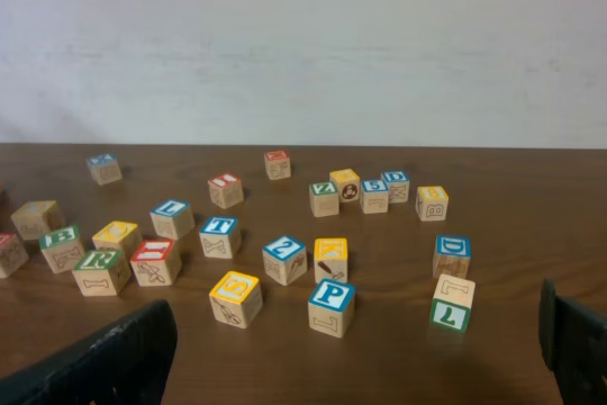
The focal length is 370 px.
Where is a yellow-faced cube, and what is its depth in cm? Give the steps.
Pixel: (431, 201)
Edges: (432, 186), (432, 219)
Size in the image = 219 - 186 = 33 px
True size ≈ 4.1 cm
Depth = focal length * true size / size in the image = 370 * 4.1 / 33 = 46.0 cm
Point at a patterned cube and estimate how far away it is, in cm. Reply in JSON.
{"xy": [283, 253], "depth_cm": 33.2}
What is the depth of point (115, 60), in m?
0.549
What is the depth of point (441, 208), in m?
0.432
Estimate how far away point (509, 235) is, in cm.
42.1
